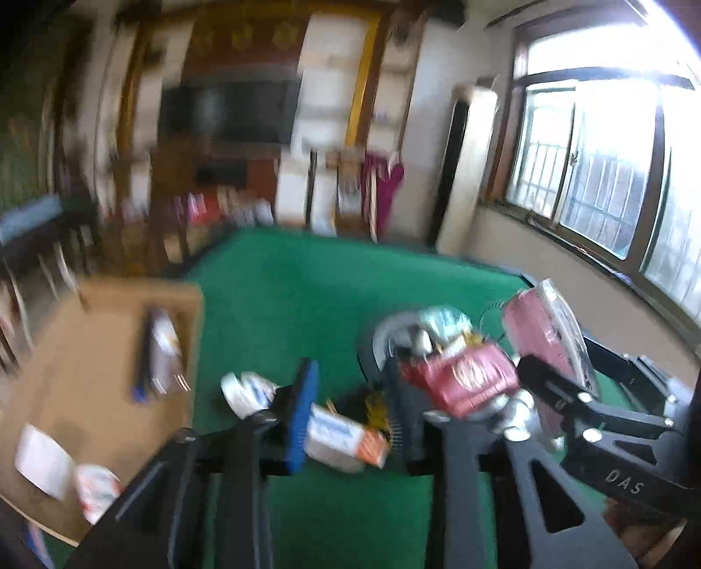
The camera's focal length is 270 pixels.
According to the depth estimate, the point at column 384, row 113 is 173.3 centimetres from the camera.
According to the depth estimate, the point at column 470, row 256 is 205.0 centimetres from the camera.
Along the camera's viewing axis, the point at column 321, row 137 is 189.6 centimetres out.
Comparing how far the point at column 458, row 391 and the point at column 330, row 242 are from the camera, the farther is the point at column 330, row 242.
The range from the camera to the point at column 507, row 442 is 6.0 centimetres.
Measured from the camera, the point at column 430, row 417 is 7.5 centimetres away.
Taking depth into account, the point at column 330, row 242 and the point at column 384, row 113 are 172.0 centimetres apart.
